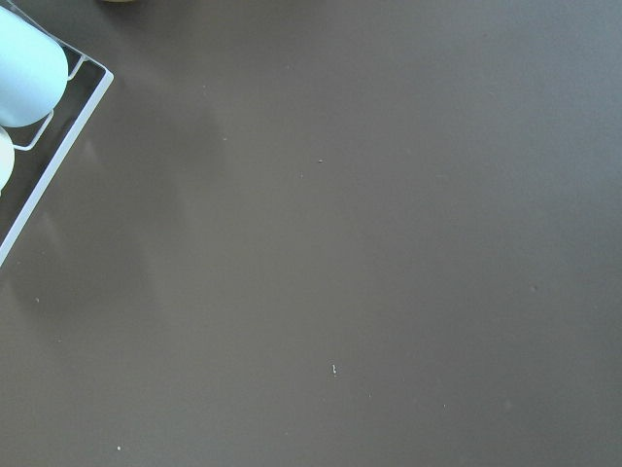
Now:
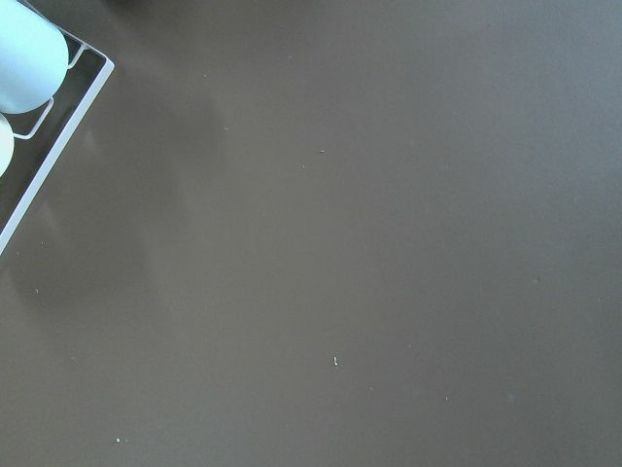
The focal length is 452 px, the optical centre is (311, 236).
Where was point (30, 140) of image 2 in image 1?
[30, 151]
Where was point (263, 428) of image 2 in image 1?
[263, 436]
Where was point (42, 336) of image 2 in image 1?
[43, 345]
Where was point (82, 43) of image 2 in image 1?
[81, 54]
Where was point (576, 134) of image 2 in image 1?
[573, 142]
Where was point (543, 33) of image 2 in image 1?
[539, 42]
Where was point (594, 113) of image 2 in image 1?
[590, 121]
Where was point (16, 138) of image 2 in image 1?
[16, 150]
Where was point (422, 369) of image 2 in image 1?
[420, 376]
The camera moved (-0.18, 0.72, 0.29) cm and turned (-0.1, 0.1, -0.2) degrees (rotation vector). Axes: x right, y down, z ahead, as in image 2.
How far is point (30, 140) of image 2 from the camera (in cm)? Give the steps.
Match in image 1: (30, 151)
Lens distortion: small
Without the rotation = (30, 151) rotated by (0.1, -0.1, 0.2) degrees = (29, 149)
Disparity in y = 149 - 140 = 9 px, too small to triangulate
Depth ≈ 40.7 cm
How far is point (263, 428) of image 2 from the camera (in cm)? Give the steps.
Match in image 1: (263, 436)
Lens distortion: small
Without the rotation = (263, 436) rotated by (0.1, -0.1, 0.2) degrees = (262, 435)
Disparity in y = 435 - 428 = 7 px, too small to triangulate
Depth ≈ 41.3 cm
